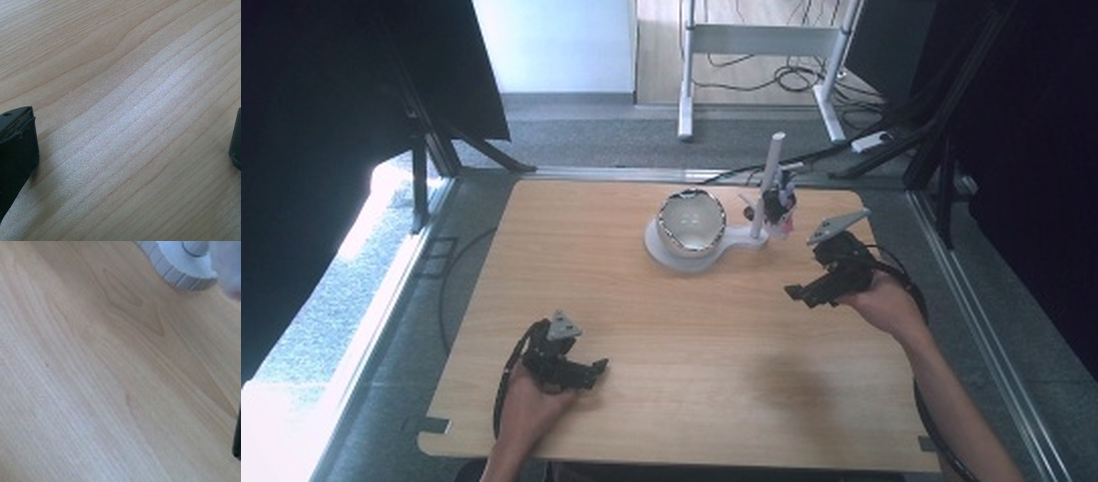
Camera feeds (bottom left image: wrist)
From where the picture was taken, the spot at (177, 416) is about 26 centimeters away.
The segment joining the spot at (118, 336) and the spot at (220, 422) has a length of 9 centimeters.
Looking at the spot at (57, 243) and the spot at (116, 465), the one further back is the spot at (57, 243).
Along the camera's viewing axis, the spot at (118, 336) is 27 centimeters out.
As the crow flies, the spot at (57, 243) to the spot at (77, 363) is 9 centimeters.
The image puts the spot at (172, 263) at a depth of 28 centimeters.
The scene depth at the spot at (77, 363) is 25 centimeters.
